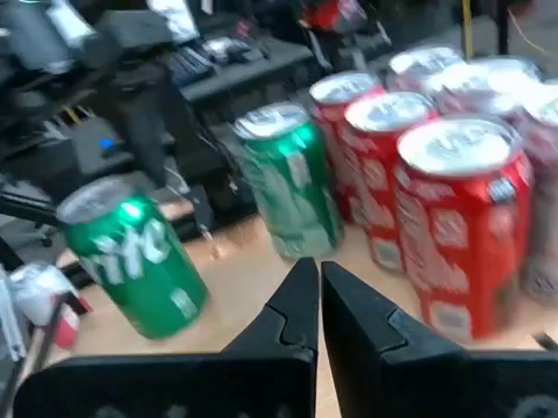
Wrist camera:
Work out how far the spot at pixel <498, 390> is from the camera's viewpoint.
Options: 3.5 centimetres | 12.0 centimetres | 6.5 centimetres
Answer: 3.5 centimetres
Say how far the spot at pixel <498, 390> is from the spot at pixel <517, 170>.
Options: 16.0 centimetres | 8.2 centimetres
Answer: 16.0 centimetres
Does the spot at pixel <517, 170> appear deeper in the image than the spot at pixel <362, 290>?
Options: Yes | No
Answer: Yes
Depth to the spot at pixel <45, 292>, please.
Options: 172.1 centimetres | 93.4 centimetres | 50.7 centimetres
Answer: 50.7 centimetres
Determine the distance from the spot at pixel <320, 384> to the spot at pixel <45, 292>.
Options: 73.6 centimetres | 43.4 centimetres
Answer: 43.4 centimetres
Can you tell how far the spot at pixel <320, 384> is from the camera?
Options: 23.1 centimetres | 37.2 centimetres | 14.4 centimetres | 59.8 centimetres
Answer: 23.1 centimetres
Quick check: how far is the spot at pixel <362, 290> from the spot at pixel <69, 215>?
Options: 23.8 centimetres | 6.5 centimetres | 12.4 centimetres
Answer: 23.8 centimetres
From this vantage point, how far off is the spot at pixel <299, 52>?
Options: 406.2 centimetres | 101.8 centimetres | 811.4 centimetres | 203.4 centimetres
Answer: 101.8 centimetres
